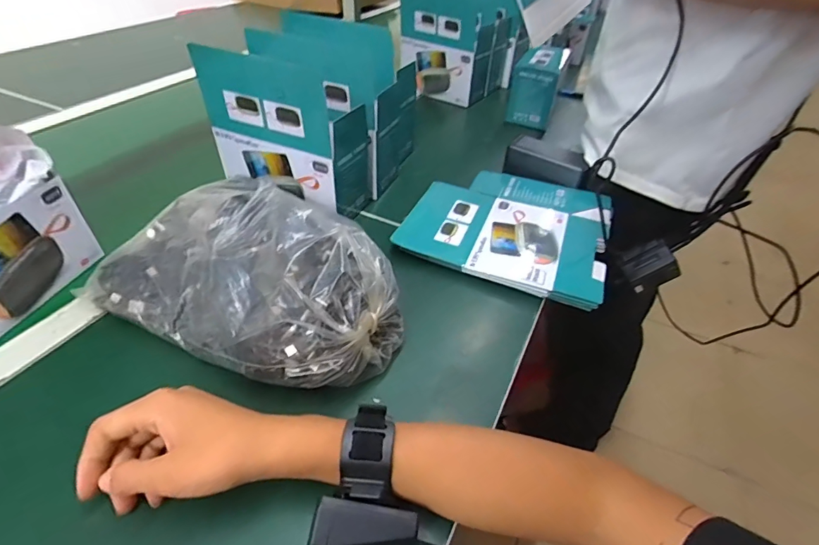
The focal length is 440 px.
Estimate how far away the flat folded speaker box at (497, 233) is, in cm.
59.7
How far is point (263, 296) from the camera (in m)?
0.35
